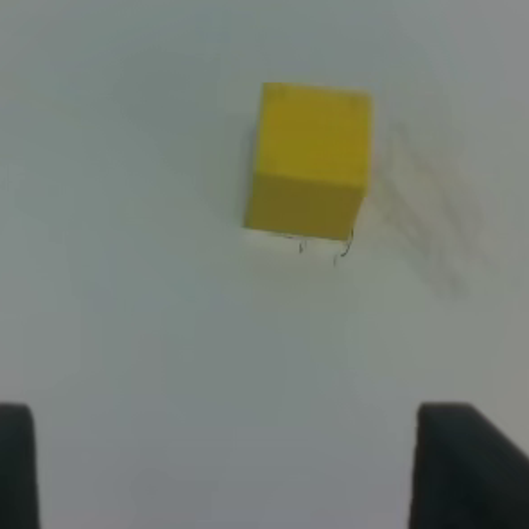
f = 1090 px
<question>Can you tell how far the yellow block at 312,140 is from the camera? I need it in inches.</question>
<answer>12.3 inches</answer>
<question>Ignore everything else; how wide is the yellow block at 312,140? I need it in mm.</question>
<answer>32 millimetres</answer>
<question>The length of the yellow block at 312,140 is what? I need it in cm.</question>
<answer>4.6 centimetres</answer>
